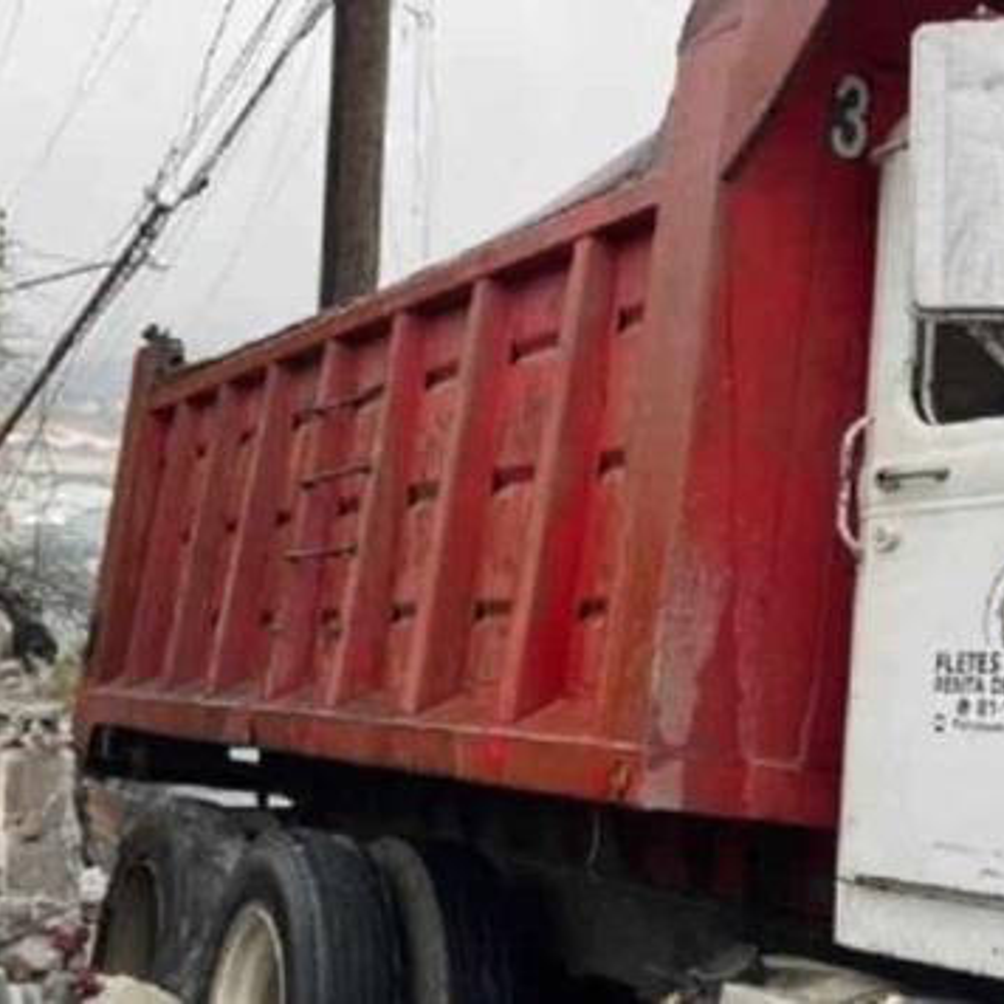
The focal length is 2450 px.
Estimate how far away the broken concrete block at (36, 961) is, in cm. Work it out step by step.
Edges: (2, 954), (62, 954)
Physical span ~ 22.5 cm
Span in the image = 62 - 2 = 60 px
Distance = focal length * physical span / span in the image = 2450 * 22.5 / 60 = 918.8 cm
